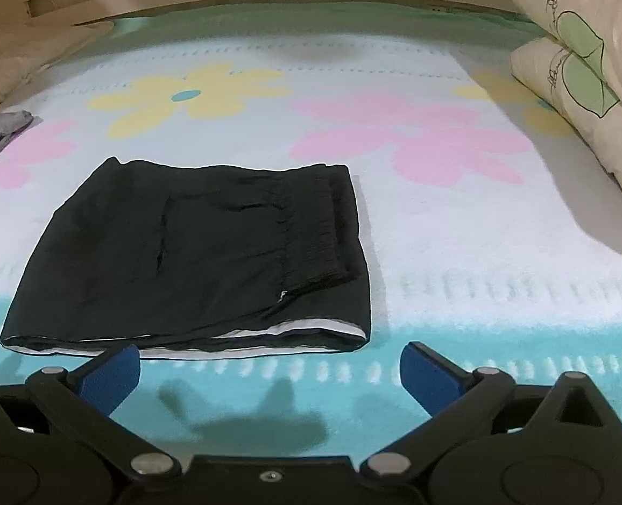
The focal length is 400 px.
> Could you estimate how far point (x=501, y=116) is from the camera, in m? Answer in JSON.
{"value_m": 0.553}
> Please report the distance between the lens and point (x=233, y=322). Use m. Answer in JSON.
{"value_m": 0.274}
> Need the closer of point (x=338, y=412) and point (x=35, y=17) to the camera. Answer in JSON.
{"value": "point (x=338, y=412)"}
> If you measured from the camera, would point (x=369, y=102) or point (x=172, y=283) be closer? Answer in JSON.
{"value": "point (x=172, y=283)"}
> How long would a straight line from point (x=354, y=416) to point (x=501, y=116) be, in m? Answer in JSON.
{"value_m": 0.516}
